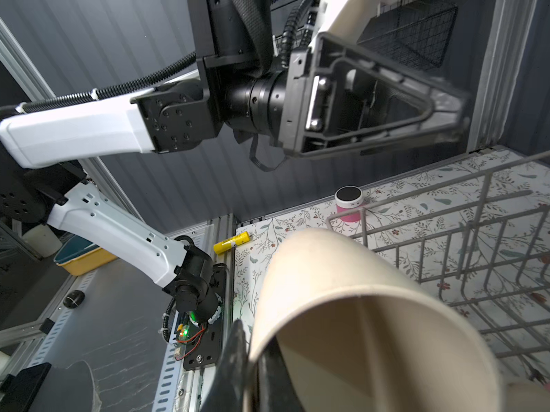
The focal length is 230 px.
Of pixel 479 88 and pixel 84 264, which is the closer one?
pixel 479 88

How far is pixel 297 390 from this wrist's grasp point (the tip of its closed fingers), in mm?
39

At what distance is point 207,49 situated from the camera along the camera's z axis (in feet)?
0.656

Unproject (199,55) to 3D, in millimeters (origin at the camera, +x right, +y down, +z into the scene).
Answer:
(-70, -130, 203)

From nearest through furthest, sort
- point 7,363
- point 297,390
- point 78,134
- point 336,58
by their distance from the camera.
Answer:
point 297,390, point 336,58, point 78,134, point 7,363

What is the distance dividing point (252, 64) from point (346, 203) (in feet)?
1.304

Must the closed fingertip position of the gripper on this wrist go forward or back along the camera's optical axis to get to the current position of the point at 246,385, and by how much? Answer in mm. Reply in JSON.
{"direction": "back", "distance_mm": 32}

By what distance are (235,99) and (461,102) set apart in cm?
17.7

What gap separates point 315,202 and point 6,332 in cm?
92.4

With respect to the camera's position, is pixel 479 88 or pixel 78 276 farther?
pixel 78 276

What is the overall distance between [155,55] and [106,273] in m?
0.597

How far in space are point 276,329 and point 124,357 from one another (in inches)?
21.63

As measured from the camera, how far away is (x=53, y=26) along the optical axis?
423 mm

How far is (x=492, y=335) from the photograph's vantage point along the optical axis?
1.142 ft

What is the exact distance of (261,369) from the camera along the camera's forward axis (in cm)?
6.9

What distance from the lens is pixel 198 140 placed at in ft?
0.761

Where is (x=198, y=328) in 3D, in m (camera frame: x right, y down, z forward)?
(-0.153, 0.226, 0.450)

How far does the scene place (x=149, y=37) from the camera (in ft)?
1.498

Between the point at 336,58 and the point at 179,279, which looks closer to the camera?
the point at 336,58

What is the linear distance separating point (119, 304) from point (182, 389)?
0.307 m

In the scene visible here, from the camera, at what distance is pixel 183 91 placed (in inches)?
8.52

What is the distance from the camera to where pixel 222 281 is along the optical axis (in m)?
0.527

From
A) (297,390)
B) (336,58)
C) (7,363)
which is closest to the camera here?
(297,390)

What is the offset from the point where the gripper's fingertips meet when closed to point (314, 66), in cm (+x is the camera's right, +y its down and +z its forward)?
(3.2, -12.2, 3.6)

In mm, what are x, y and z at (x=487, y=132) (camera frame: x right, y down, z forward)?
(560, -184, 668)

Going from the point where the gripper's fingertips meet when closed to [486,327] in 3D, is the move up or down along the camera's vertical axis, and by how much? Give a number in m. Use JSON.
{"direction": "down", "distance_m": 0.110}

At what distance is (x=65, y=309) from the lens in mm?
596
